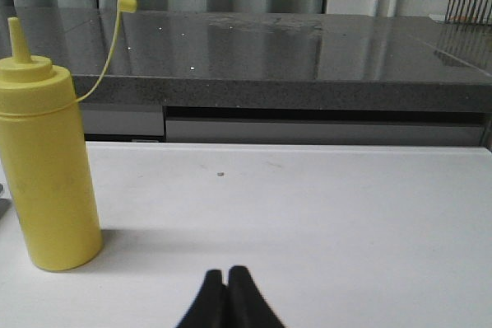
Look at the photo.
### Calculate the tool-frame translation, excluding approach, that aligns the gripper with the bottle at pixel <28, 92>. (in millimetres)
It's 136 millimetres to the left and 35 millimetres up.

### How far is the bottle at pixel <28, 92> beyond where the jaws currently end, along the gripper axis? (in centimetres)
I'd say 17.7 centimetres.

